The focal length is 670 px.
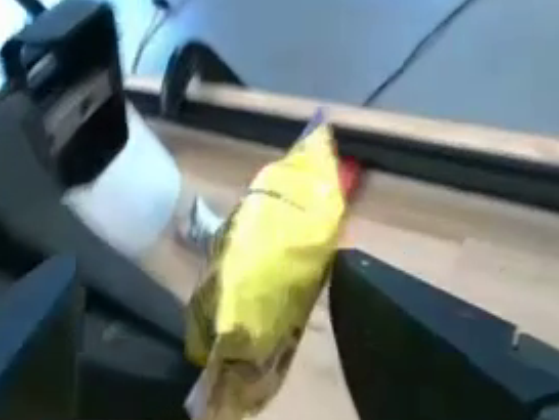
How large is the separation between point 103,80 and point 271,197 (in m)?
0.11

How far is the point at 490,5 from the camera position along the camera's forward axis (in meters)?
1.64

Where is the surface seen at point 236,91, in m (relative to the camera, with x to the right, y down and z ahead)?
(-0.036, -0.097, 0.543)

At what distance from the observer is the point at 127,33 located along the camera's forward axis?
237.9 cm

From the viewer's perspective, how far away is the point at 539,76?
1483 mm

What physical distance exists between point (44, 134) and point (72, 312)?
0.265 ft

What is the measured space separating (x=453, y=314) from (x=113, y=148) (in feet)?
0.52

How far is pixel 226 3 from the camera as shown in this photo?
2.17 meters

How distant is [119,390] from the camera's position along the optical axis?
0.404 ft

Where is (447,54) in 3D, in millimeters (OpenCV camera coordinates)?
(381, -365, 1626)

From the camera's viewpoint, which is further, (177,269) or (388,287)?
(177,269)

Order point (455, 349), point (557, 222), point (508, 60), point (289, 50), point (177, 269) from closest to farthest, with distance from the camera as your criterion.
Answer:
1. point (455, 349)
2. point (557, 222)
3. point (177, 269)
4. point (508, 60)
5. point (289, 50)

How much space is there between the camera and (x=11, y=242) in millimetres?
134

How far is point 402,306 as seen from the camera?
0.290ft

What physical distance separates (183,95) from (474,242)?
270 mm

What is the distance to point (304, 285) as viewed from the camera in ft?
0.36

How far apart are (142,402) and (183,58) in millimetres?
461

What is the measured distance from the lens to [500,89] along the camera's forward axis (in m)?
1.51

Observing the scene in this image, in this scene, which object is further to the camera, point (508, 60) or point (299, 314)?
point (508, 60)

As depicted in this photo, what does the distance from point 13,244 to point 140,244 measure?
37.2cm

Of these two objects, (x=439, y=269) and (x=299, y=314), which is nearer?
(x=299, y=314)

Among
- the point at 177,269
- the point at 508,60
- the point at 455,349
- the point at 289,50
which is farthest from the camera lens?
the point at 289,50

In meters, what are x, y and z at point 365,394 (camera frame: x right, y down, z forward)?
(0.011, 0.025, 0.098)
